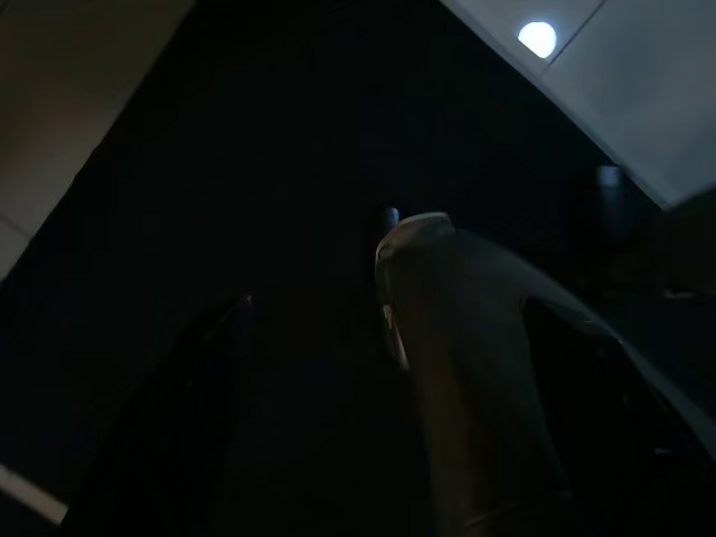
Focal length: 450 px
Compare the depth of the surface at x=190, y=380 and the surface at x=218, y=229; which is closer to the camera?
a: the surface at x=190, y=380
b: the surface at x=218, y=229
a

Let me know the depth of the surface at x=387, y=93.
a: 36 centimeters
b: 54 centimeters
b

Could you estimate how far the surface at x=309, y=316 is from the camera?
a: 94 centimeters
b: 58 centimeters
b

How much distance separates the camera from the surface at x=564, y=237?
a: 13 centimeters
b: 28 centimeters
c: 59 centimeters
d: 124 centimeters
c

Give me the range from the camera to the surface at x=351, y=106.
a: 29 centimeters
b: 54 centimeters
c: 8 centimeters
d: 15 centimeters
b

